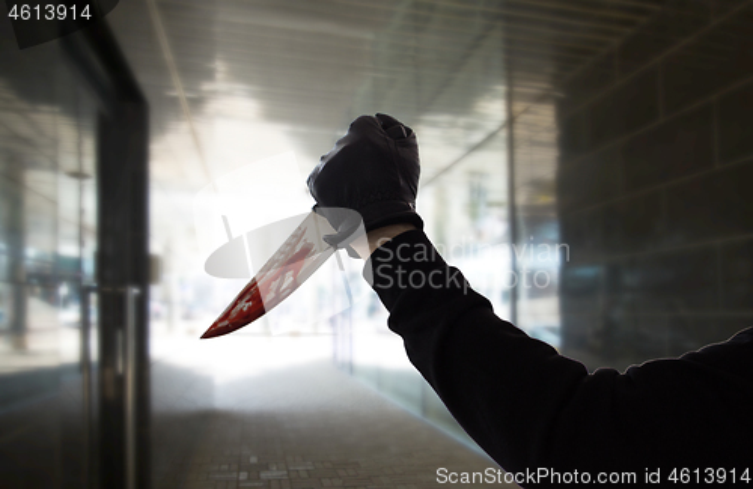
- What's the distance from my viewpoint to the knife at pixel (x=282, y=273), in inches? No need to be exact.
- 25 inches.
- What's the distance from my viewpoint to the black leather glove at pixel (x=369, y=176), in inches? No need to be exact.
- 21 inches.
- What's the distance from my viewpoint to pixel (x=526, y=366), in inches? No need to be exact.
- 18 inches.
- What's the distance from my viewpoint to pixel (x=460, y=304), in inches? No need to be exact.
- 18 inches.
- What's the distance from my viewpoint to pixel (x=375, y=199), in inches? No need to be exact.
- 21 inches.
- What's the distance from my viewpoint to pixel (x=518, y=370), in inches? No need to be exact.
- 18 inches.
